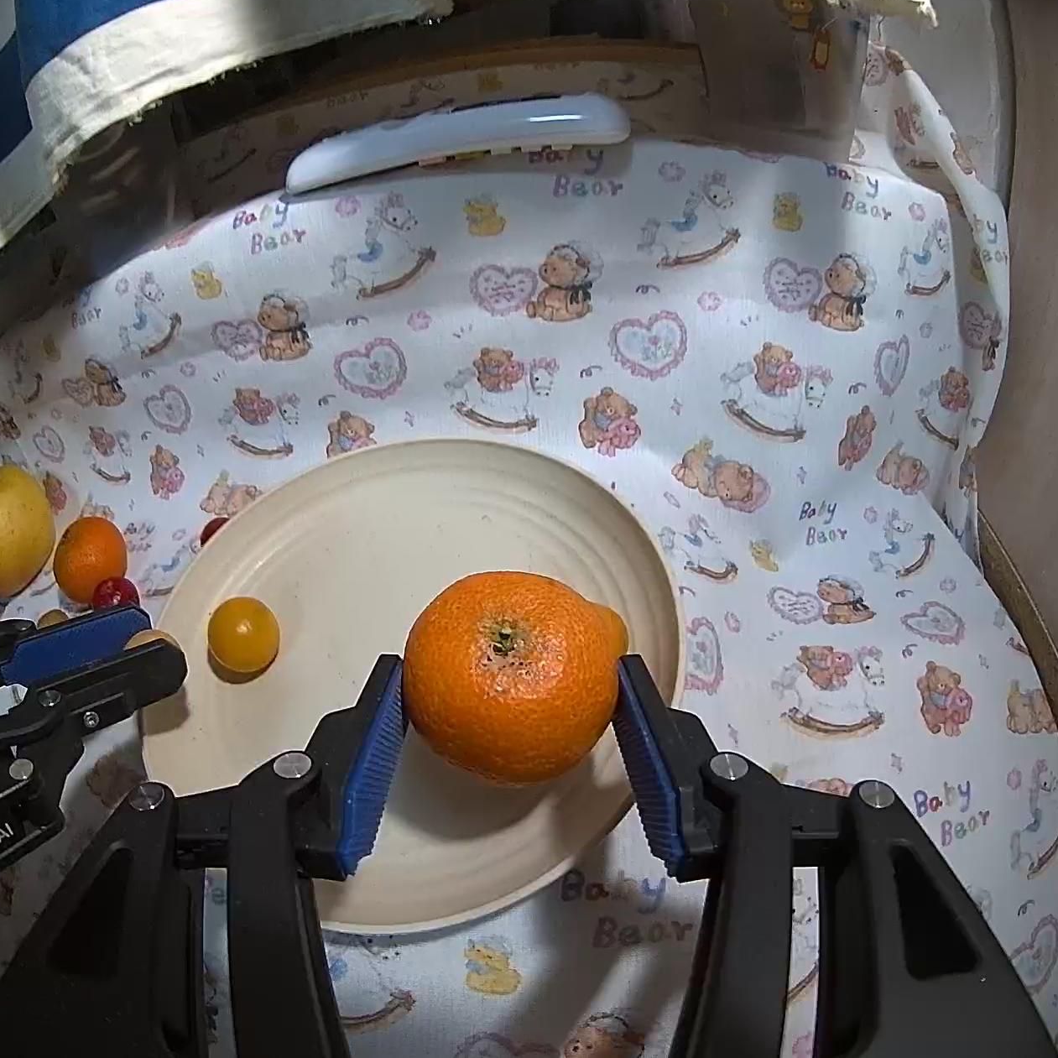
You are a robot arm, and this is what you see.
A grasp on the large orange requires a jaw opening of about 4.8 cm.
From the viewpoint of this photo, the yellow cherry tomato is 16.6 cm away.
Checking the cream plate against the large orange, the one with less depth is the large orange.
